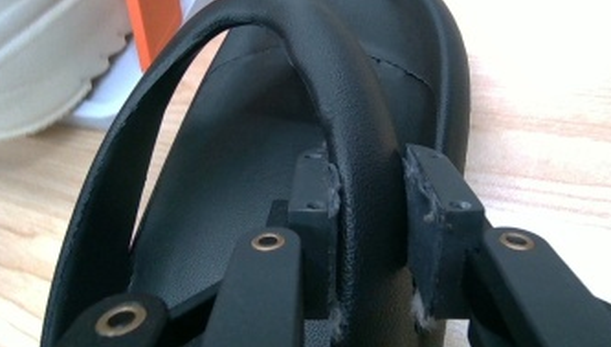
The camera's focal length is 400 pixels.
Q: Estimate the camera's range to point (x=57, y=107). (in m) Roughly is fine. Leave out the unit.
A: 0.20
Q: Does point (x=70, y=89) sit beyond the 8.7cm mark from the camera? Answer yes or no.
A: yes
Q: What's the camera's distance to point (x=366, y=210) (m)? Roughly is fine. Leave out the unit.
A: 0.08
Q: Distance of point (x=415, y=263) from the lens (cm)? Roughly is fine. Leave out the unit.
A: 8
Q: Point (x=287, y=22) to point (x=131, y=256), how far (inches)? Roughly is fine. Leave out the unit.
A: 5
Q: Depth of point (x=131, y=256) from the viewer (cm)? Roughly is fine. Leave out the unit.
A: 17
